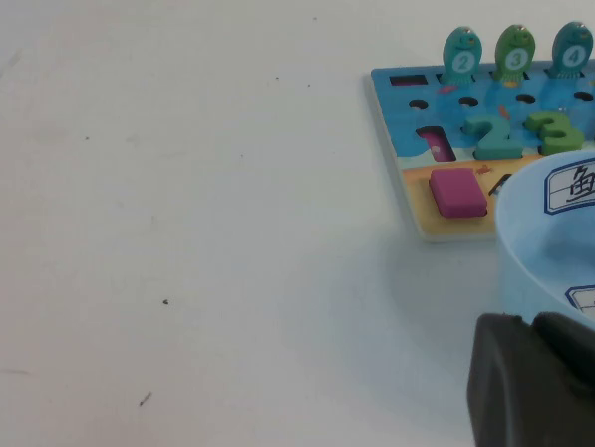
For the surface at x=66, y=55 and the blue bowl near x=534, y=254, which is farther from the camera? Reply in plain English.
The surface at x=66, y=55 is more distant.
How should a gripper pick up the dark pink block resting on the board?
Grasp it gently by opposite sides.
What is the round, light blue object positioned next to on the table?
It is next to a colorful wooden number puzzle board.
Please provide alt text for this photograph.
A pale tabletop with a colorful children's number puzzle and a light blue round container at the right, with a dark gripper in the lower corner.
